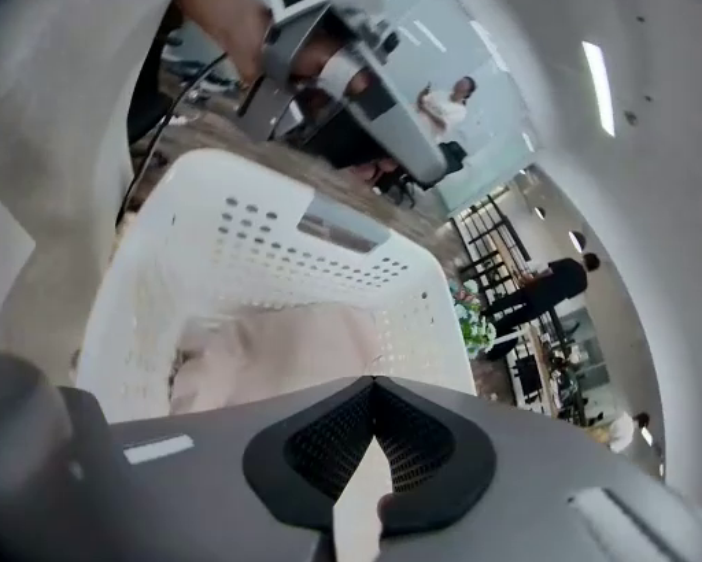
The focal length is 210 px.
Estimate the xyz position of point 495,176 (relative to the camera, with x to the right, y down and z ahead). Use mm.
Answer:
(2605, -1918, 2962)

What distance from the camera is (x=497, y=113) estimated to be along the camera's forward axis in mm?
1979

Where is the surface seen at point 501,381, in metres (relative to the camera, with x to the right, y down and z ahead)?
(2.017, 1.429, 2.268)

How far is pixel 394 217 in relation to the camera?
7.953 feet

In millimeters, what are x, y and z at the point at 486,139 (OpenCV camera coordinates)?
(2036, -2198, 2376)

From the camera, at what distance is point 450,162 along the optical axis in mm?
2250

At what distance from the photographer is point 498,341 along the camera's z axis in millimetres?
1912

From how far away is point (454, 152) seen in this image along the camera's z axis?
2.220 meters

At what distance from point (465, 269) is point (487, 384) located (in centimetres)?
164.9

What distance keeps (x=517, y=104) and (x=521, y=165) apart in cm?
121.4

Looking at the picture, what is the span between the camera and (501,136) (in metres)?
2.285

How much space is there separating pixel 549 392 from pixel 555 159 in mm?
3758

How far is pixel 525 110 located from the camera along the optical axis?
5.981 feet

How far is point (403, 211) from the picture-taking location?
2645mm

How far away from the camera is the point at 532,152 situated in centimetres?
240.7
